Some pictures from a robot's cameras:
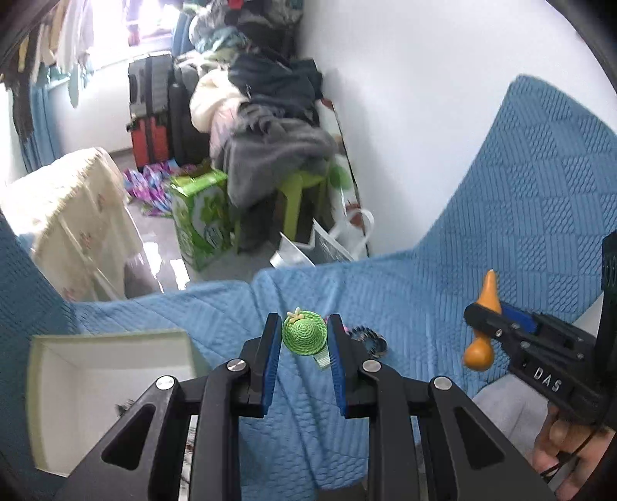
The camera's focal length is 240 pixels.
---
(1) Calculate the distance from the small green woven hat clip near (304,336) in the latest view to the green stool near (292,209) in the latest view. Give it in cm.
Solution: 62.5 cm.
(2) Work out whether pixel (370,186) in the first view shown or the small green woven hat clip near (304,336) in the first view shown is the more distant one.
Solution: Pixel (370,186) in the first view shown.
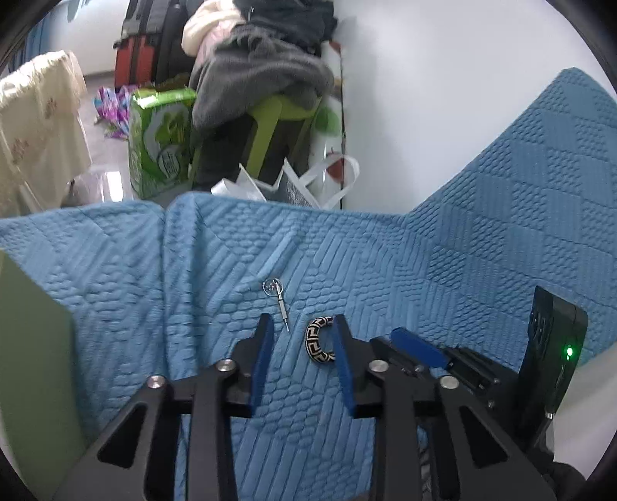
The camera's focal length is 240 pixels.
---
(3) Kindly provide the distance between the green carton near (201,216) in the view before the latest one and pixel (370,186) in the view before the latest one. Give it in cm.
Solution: 58.3 cm.
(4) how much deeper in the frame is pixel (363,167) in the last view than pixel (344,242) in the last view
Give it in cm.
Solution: 29.2 cm.
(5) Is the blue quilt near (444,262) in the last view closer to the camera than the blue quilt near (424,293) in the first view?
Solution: Yep.
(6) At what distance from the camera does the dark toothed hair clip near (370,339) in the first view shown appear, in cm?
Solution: 34.0 cm.
